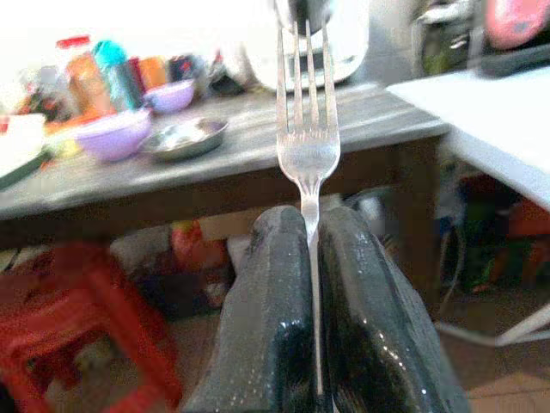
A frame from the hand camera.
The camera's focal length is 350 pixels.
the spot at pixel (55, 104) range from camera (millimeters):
997
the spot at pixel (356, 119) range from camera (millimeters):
567
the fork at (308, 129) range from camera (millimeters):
127
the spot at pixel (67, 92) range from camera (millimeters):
1034
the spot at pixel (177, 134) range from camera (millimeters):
637
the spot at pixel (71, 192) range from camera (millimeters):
525
